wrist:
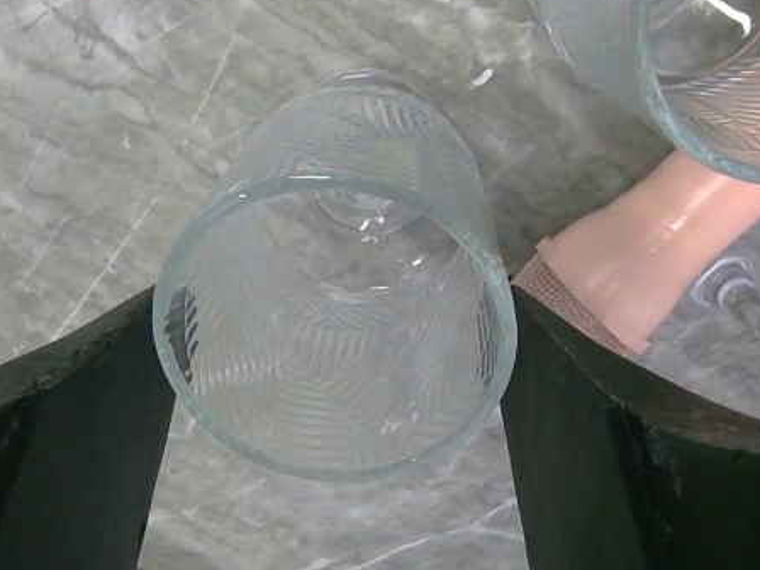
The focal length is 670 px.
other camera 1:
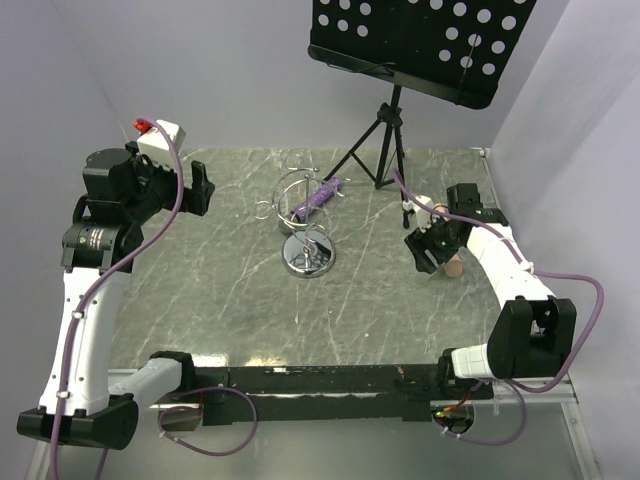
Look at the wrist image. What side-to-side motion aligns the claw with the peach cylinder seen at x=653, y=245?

10 centimeters right.

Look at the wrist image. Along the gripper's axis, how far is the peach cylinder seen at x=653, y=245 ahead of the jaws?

Approx. 5 centimeters.

